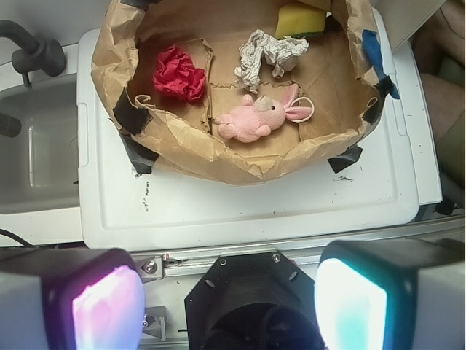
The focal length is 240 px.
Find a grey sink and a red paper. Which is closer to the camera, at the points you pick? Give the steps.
Grey sink: pixel (36, 157), depth ≈ 34.3 cm
Red paper: pixel (179, 74), depth ≈ 26.5 cm
Comparison: 26.5 < 34.3
Closer: red paper
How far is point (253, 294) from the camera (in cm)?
21.9
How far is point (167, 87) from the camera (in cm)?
24.7
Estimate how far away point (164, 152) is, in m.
0.185
